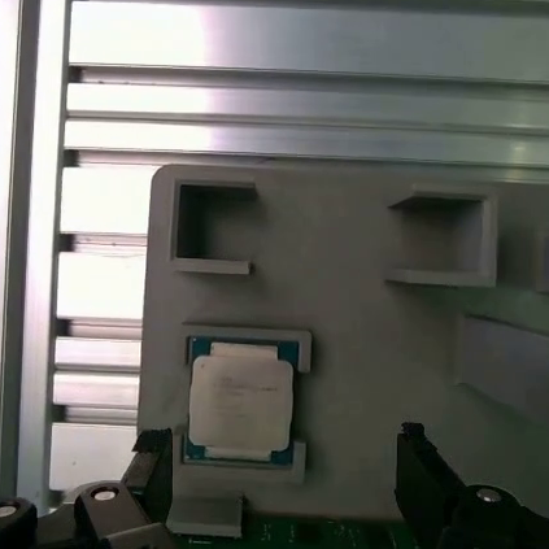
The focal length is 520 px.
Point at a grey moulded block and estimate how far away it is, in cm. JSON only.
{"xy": [447, 223], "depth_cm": 22.9}
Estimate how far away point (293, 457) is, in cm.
21.9
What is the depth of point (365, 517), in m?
0.230
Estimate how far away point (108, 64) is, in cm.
24.4
